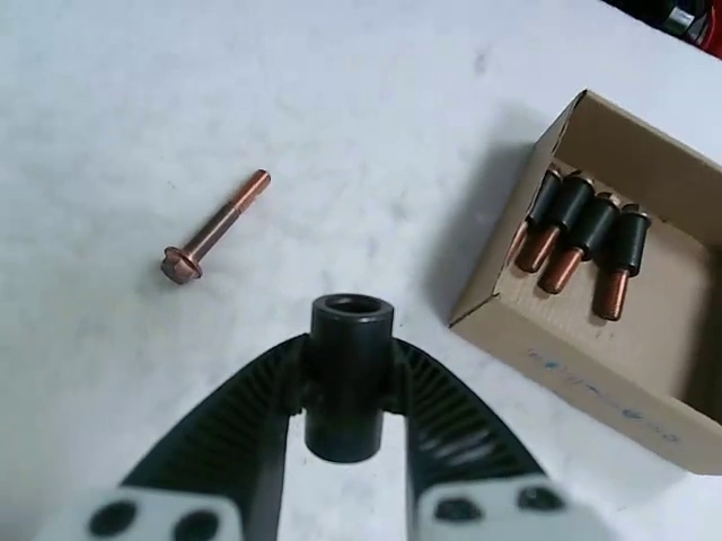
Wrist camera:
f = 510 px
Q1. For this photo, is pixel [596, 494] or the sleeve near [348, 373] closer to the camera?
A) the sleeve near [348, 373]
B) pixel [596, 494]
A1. A) the sleeve near [348, 373]

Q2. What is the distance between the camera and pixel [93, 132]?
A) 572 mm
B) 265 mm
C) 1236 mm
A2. B) 265 mm

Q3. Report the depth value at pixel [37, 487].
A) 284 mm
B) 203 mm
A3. B) 203 mm

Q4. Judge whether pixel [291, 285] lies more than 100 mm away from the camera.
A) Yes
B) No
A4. A) Yes

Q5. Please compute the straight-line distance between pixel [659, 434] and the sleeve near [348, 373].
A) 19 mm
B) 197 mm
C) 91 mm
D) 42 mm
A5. B) 197 mm

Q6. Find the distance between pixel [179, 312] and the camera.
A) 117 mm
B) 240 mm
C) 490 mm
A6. B) 240 mm

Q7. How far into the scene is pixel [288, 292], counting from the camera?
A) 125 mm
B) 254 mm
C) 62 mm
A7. B) 254 mm

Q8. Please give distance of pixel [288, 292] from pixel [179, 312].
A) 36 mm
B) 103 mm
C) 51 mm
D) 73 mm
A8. C) 51 mm

